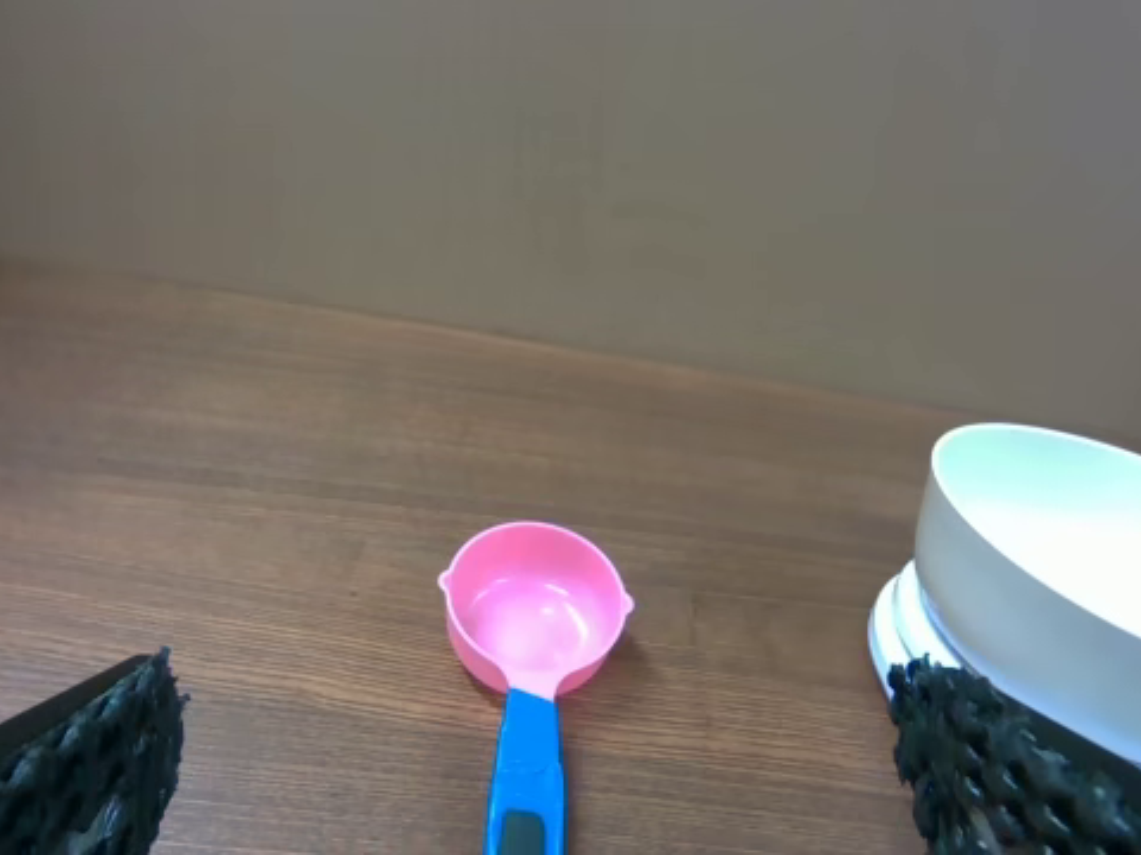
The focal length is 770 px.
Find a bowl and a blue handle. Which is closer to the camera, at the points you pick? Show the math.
Bowl: at (1116, 580), depth ~ 36.4 cm
Blue handle: at (524, 815), depth ~ 24.6 cm
Compare the depths: 24.6 < 36.4
Closer to the camera: blue handle
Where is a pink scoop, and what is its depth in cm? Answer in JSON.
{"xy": [540, 604], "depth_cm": 34.4}
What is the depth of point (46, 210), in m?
0.60
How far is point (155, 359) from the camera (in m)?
0.50
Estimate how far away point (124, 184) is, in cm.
58.3
